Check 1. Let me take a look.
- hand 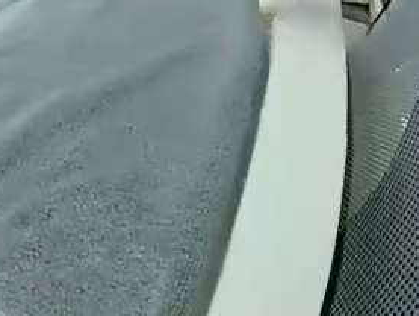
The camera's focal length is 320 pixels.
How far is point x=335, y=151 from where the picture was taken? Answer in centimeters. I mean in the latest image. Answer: 19.1
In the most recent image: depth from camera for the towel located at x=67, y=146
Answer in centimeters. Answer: 17.3
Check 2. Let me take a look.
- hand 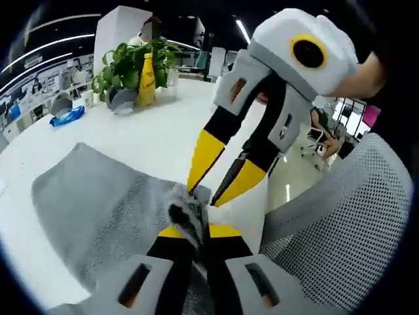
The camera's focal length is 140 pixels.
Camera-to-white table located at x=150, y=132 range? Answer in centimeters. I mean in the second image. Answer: 32.0
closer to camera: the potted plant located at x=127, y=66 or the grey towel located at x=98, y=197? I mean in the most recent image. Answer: grey towel
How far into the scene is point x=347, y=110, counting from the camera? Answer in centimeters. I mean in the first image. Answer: 21.9
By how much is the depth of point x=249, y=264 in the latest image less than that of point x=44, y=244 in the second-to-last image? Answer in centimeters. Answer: 8.8
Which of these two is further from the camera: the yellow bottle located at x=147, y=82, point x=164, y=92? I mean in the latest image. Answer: point x=164, y=92
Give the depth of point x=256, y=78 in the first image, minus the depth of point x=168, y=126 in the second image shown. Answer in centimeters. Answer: -13.0
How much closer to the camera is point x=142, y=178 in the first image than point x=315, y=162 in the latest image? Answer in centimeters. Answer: 184.1
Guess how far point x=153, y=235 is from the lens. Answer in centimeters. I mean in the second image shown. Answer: 13.4
